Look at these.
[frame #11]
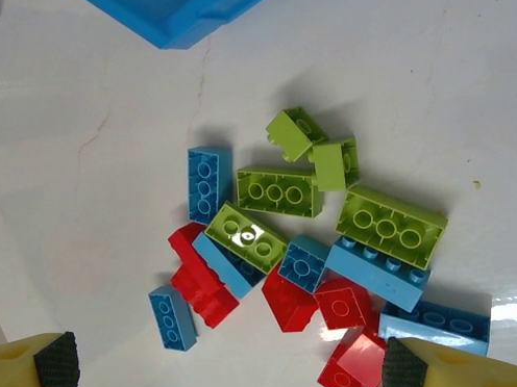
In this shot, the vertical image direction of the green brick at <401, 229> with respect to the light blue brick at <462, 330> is up.
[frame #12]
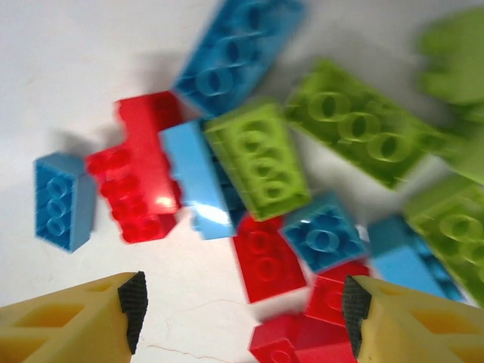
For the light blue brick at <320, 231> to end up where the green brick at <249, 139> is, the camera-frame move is 37 millimeters to the left, 46 millimeters up and 13 millimeters back.
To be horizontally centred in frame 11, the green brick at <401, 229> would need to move left.
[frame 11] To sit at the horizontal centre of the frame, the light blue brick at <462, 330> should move left.
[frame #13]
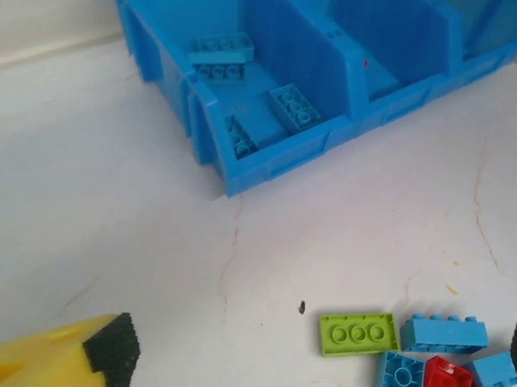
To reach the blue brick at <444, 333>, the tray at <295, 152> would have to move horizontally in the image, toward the right.
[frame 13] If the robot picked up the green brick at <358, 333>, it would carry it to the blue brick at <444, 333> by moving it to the right in the frame.
